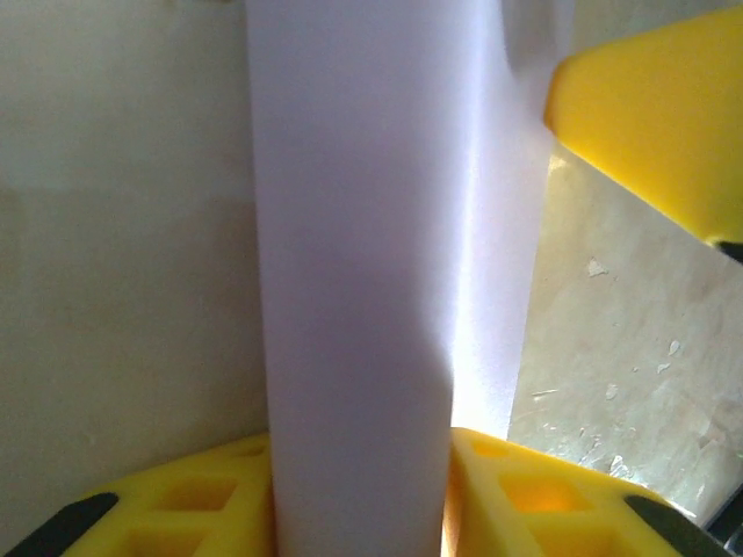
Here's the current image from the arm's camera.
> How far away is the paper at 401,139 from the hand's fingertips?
Measured from the fingertips, the paper at 401,139 is 6.4 cm away.
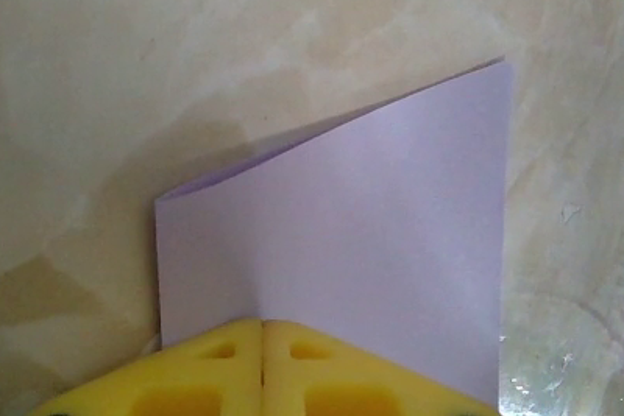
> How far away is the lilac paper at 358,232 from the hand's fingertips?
Measured from the fingertips, the lilac paper at 358,232 is 2.7 cm away.
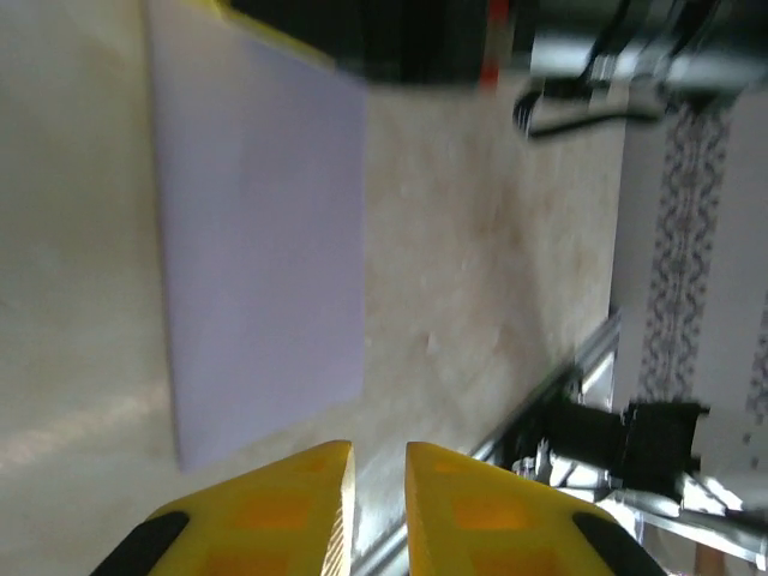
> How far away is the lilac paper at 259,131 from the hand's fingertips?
Measured from the fingertips, the lilac paper at 259,131 is 12.9 cm away.
